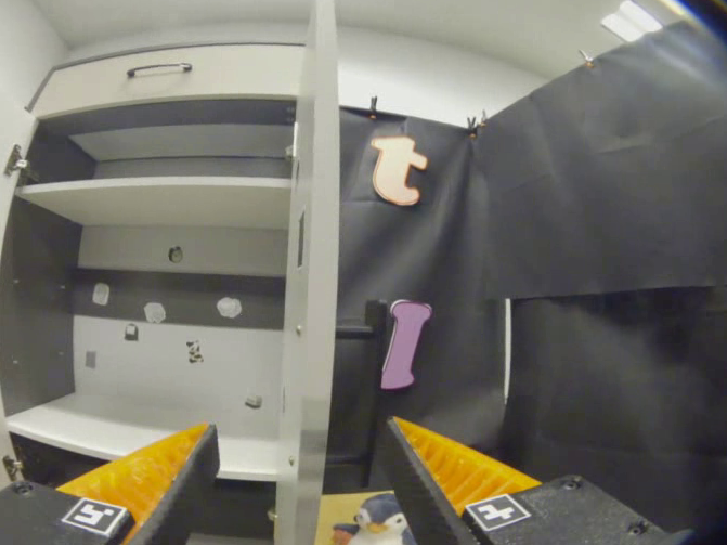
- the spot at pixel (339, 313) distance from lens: 953 millimetres
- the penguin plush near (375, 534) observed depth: 484 millimetres
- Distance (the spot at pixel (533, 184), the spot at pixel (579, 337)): 478 millimetres
